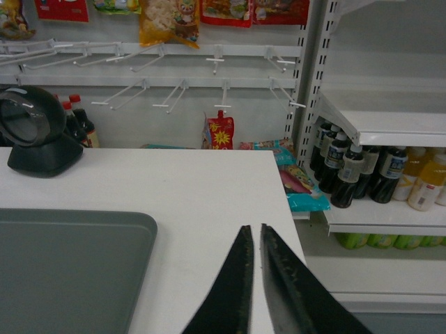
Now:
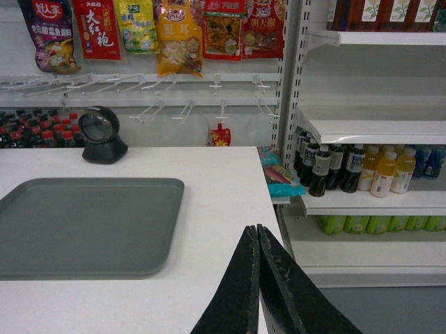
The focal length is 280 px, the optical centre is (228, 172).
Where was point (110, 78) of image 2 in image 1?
[77, 47]
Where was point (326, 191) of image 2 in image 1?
[353, 201]
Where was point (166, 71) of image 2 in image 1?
[151, 39]
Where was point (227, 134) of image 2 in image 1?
[230, 124]
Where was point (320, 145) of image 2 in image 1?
[354, 145]
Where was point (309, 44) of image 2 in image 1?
[342, 7]
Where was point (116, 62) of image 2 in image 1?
[84, 26]
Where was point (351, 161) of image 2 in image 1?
[389, 165]
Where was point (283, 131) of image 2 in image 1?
[299, 121]
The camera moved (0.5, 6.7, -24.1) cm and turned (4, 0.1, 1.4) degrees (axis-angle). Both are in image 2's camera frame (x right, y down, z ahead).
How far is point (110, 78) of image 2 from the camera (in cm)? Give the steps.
Match in image 1: (77, 47)
Lens distortion: small
With the camera's turn undone = (77, 47) rotated by (-4, -0.1, -1.4) degrees = (78, 73)
Shift in x = 78 − 110 = -32 px
Pixels from centre = 78 − 228 = -150 px
Depth = (focal length × move right − pixels from centre × move ahead) / shift = (280 × 0.5 − (-150) × (-24.1)) / (-32) = (140 − 3615) / (-32) = -3475 / (-32) = 108.6 cm
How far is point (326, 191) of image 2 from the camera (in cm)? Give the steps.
Match in image 1: (353, 201)
Lens distortion: small
With the camera's turn undone = (353, 201) rotated by (-4, -0.1, -1.4) degrees = (354, 218)
Shift in x = 354 − 326 = 28 px
Pixels from centre = 354 − 228 = 126 px
Depth = (focal length × move right − pixels from centre × move ahead) / shift = (280 × 0.5 − 126 × (-24.1)) / 28 = (140 − (-3036.6)) / 28 = 3176.6 / 28 = 113.5 cm
